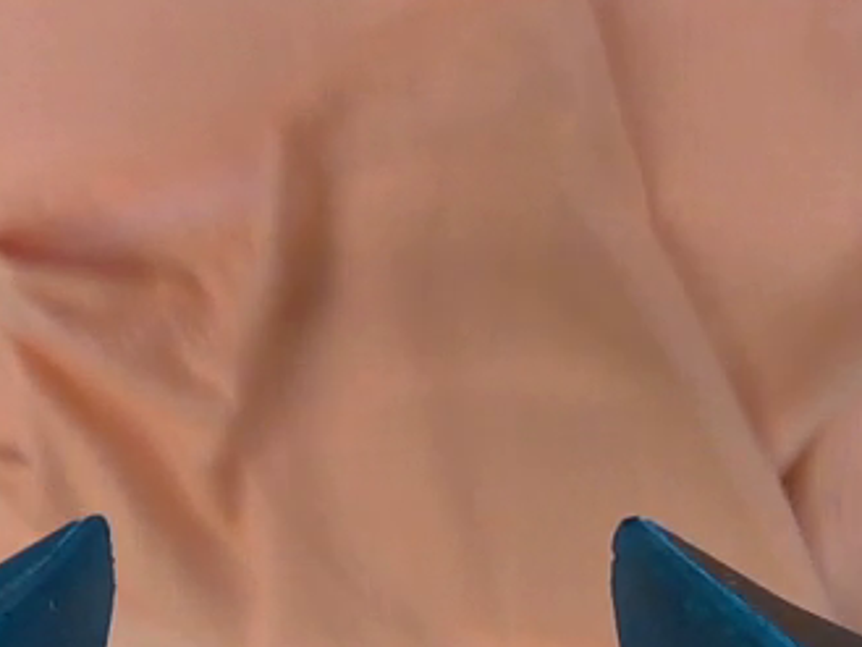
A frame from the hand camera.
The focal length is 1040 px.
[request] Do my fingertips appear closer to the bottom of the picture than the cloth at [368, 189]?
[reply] yes
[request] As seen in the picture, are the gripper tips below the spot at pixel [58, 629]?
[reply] no
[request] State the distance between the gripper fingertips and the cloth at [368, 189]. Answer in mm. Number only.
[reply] 93
